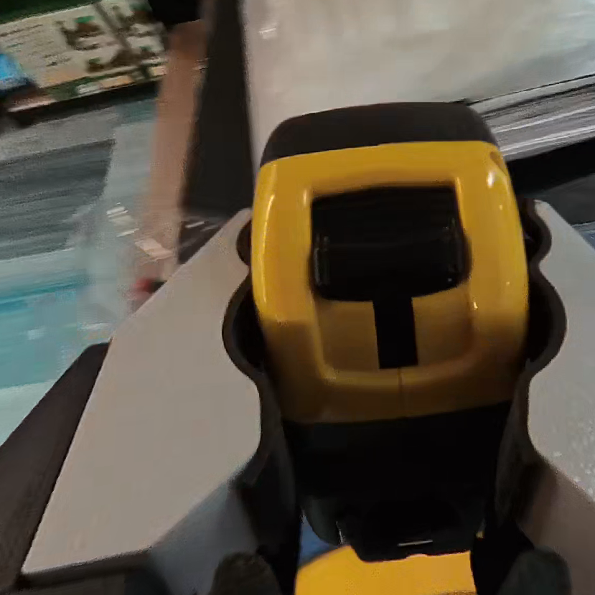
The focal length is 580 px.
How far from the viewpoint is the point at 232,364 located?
9.0 centimetres

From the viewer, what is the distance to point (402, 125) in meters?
0.103

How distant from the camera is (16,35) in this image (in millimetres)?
2030

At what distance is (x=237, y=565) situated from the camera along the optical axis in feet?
0.213

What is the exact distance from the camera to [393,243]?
9.2cm

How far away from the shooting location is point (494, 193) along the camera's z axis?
92 millimetres

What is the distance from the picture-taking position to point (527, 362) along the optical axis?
101 mm

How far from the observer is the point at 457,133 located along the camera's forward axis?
10.0 cm

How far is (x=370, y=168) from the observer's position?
9.7 cm
